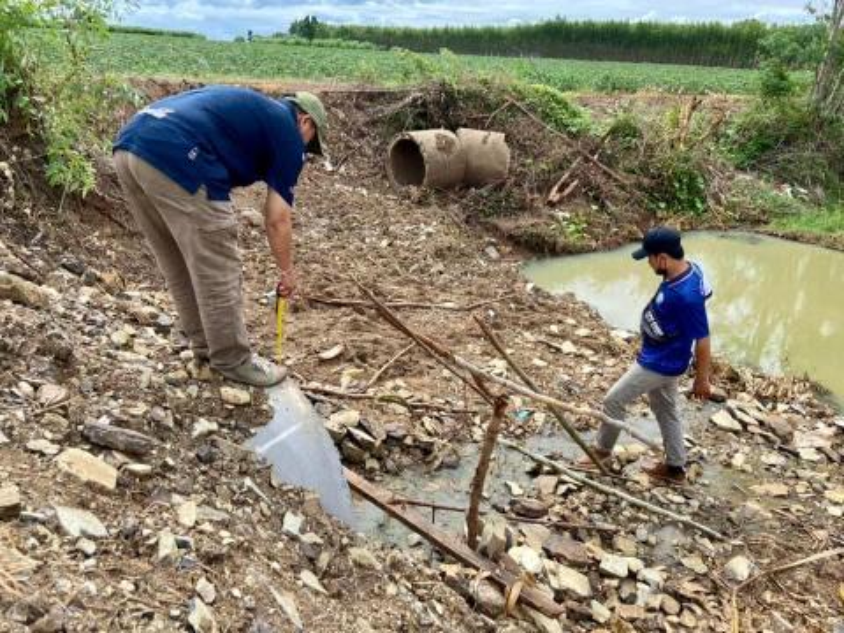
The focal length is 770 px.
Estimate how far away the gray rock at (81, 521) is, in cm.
257.6
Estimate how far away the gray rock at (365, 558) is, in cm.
328.5
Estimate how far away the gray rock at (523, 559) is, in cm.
385.5
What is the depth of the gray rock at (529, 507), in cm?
444.5
